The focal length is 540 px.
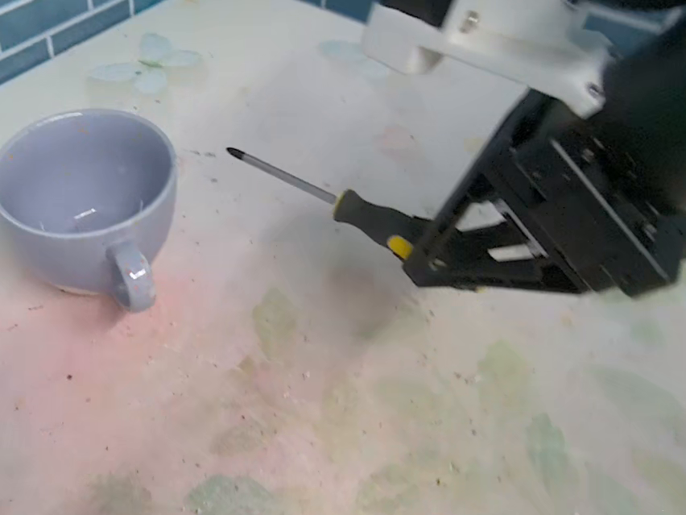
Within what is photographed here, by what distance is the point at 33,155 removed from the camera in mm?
317

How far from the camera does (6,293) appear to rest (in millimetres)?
320

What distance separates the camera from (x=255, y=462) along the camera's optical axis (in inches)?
11.50

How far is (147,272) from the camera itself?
27.9cm

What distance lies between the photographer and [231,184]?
429 millimetres

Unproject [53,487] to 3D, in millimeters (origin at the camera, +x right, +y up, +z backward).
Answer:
(-151, -115, -254)

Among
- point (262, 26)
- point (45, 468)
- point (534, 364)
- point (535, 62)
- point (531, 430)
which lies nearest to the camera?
point (535, 62)

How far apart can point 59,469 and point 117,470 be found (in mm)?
32

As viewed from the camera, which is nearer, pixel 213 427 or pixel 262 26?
pixel 213 427

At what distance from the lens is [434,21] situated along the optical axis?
9.06 inches

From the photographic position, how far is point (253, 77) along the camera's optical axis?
54.7cm

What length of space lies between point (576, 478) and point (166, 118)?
0.389 m

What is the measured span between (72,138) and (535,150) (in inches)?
10.57

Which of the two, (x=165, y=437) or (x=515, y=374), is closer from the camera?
(x=165, y=437)

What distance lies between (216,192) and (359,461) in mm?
217

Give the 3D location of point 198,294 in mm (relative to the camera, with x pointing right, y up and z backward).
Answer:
(-98, -24, -354)

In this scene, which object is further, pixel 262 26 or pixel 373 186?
pixel 262 26

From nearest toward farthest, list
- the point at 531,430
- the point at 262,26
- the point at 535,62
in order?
1. the point at 535,62
2. the point at 531,430
3. the point at 262,26

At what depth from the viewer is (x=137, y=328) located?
1.069ft

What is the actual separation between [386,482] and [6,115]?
432mm

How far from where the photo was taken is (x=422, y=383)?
1.145 feet

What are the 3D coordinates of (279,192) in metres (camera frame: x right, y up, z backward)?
(-0.053, 0.047, -0.433)

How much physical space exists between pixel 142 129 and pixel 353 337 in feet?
0.602
